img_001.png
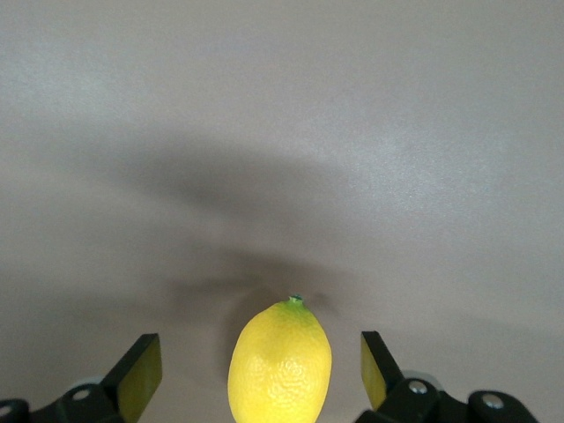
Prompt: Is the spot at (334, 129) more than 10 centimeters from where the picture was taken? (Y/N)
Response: Y

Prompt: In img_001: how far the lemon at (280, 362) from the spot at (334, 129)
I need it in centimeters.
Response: Approximately 14.4 centimeters

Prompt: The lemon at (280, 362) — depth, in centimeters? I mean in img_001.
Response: Approximately 17.4 centimeters

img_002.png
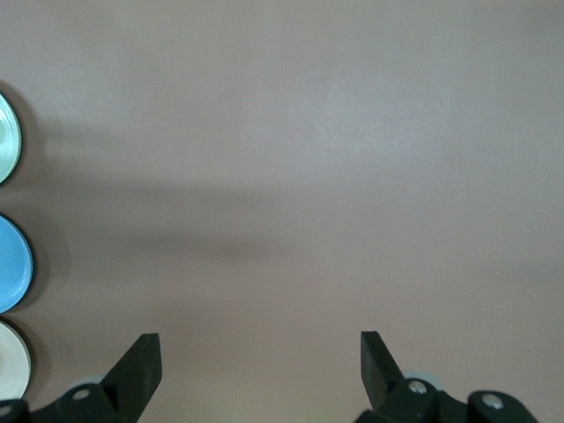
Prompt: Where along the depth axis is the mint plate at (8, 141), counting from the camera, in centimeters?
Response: Approximately 55.2 centimeters

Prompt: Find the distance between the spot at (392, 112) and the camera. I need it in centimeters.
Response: Approximately 54.6 centimeters

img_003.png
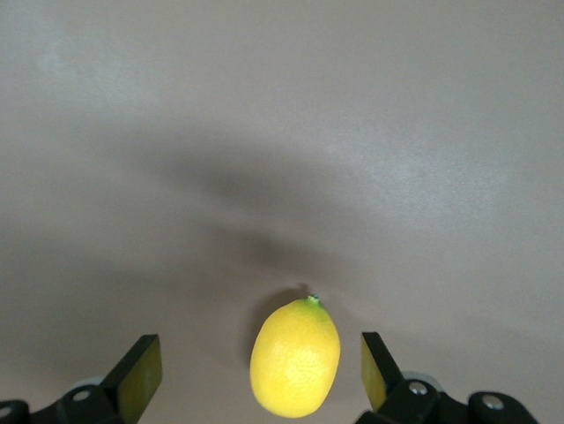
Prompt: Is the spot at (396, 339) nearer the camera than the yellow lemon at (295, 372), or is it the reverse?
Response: The yellow lemon at (295, 372)

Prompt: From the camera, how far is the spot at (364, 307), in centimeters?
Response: Approximately 26.7 centimeters

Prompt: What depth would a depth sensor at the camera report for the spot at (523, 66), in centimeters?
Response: Approximately 23.5 centimeters

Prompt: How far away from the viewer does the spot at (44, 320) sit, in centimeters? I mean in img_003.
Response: Approximately 30.1 centimeters

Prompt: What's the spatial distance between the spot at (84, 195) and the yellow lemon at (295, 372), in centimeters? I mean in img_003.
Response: Approximately 22.1 centimeters

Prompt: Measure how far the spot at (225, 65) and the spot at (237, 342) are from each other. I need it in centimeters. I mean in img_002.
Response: Approximately 47.5 centimeters

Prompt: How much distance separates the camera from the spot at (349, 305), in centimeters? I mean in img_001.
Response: Approximately 23.3 centimeters

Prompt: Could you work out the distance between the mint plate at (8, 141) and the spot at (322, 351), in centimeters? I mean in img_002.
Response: Approximately 63.9 centimeters

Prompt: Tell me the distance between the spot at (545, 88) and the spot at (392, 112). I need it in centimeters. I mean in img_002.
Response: Approximately 24.2 centimeters

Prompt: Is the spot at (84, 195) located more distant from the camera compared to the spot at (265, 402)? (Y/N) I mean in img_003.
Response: Y

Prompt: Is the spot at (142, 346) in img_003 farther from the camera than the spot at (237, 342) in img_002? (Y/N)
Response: N

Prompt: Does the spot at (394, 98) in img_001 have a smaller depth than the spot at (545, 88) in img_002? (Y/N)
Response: Y

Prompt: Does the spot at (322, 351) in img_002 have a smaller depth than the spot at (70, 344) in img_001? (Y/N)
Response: N

